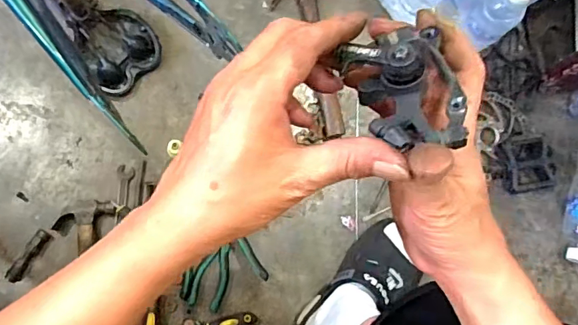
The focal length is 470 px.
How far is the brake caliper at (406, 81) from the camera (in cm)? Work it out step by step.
Opposite edges: (331, 54), (465, 145)
Actual span ≈ 9.2 cm
Span in pixels = √((465 - 331)² + (145 - 54)²) = 162 px
Depth = focal length · actual span / span in pixels = 470 · 9.2 / 162 = 26.7 cm
